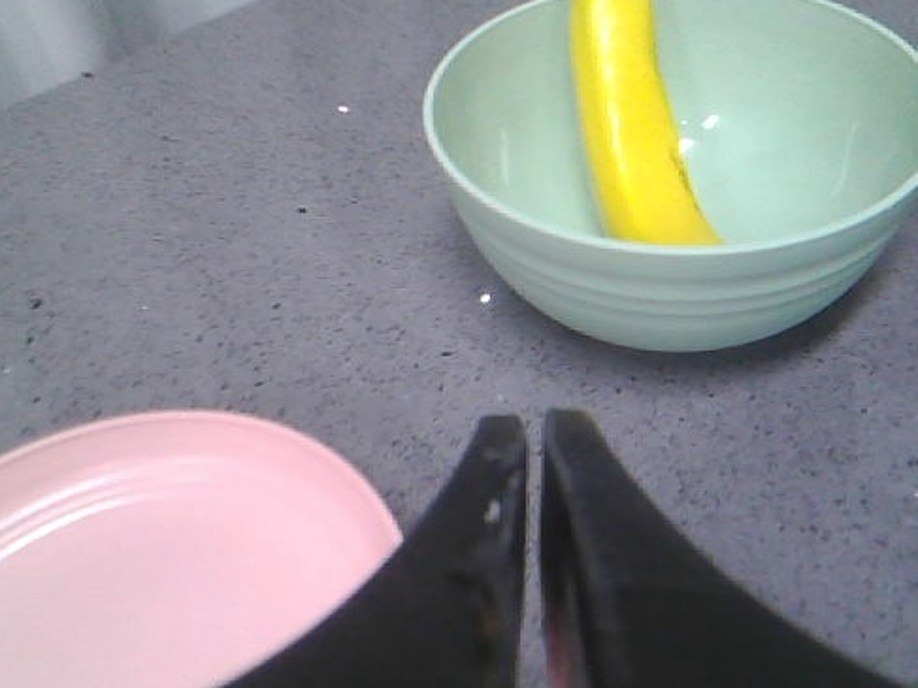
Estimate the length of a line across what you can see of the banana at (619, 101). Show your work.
Actual size ≈ 3.7 cm
Edges: (579, 114), (664, 89)
Apparent size = √((664 − 579)² + (114 − 89)²) = 89 px
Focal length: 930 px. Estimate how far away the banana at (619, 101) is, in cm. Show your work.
Depth = focal length × actual size ÷ apparent size = 930 × 3.7 ÷ 89 = 38.7 cm
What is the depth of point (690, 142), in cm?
44.3
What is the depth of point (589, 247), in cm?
28.6
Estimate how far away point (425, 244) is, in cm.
43.7
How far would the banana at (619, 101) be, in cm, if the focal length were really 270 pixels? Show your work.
Depth = focal length × actual size ÷ apparent size = 270 × 3.7 ÷ 89 = 11.2 cm
